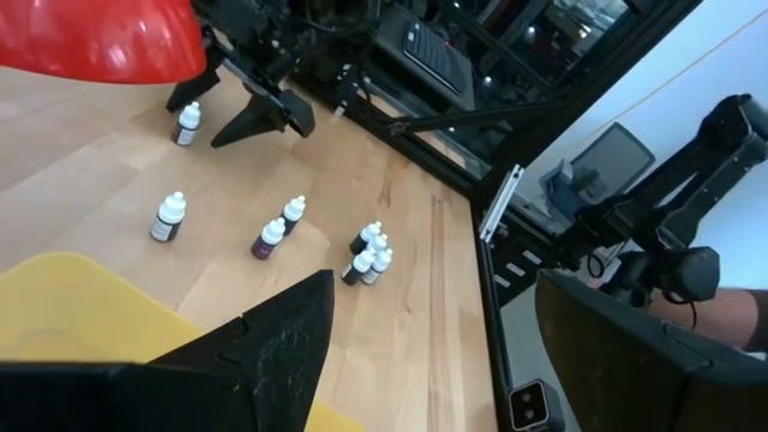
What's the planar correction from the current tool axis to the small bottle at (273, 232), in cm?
To line the gripper up with the small bottle at (273, 232) in its own frame, it should move 11.3 cm to the left and 7.3 cm down.
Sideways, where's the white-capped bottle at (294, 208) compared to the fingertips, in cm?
That's 10.2 cm to the left.
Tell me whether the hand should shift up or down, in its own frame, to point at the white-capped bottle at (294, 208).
In the gripper frame, the vertical direction toward the white-capped bottle at (294, 208) is down.
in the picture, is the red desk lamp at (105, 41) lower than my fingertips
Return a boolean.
False.
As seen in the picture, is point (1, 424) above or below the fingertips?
Point (1, 424) appears below the fingertips in the picture.
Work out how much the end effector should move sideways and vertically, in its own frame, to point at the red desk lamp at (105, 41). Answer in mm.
In the tool frame, pointing the fingers straight at the red desk lamp at (105, 41) calls for a shift of 136 mm to the left and 72 mm up.
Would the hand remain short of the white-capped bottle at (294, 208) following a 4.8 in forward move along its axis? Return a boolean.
True
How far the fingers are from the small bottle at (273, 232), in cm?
26.2 cm from the fingertips.
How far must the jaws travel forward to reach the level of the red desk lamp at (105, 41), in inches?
3.5 in more.
